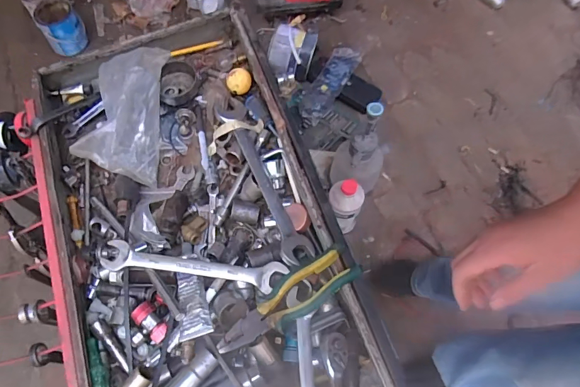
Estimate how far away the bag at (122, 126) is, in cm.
59.2
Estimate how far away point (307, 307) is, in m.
0.46
